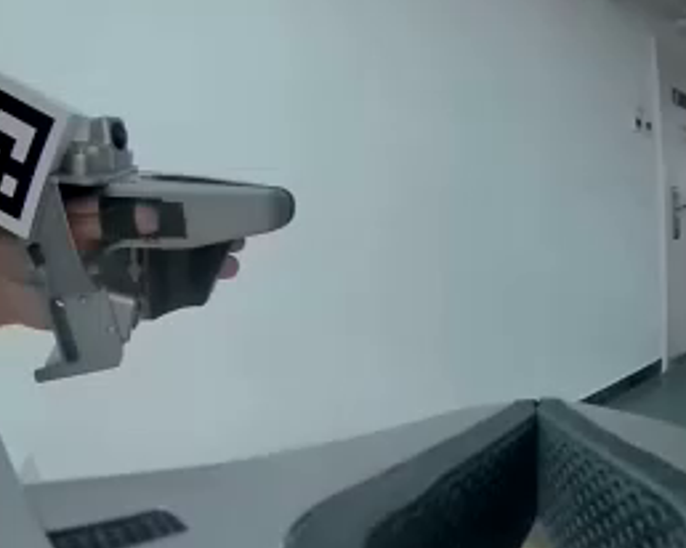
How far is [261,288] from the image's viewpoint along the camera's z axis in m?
1.248

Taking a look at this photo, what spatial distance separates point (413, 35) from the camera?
1.283m

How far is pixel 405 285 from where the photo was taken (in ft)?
4.477

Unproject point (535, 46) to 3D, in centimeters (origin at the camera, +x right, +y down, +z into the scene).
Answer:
(76.1, -99.5, 142.5)

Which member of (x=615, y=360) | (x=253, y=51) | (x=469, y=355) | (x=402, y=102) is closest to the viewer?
(x=253, y=51)

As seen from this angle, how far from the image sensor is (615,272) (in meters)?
1.685

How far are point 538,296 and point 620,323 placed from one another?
0.651 metres

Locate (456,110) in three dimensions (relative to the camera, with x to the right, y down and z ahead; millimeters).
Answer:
(375, -592, 1351)

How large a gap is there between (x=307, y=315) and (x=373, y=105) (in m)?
0.690

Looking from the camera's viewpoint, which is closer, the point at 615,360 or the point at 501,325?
the point at 501,325

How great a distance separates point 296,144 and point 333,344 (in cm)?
61.0

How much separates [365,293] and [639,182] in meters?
1.615

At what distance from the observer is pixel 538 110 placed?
4.782ft

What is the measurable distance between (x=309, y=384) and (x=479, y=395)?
0.646m

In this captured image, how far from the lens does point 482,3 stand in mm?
1337

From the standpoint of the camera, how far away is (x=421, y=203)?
1352mm

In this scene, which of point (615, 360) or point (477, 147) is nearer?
point (477, 147)

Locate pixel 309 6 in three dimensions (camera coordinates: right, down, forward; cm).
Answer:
(-16.8, -82.5, 118.4)

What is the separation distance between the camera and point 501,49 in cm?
137.8

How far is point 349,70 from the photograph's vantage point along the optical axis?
4.081 ft

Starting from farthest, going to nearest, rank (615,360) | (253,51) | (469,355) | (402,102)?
(615,360)
(469,355)
(402,102)
(253,51)

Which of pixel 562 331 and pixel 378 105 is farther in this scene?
pixel 562 331

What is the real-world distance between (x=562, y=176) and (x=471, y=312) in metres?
0.738
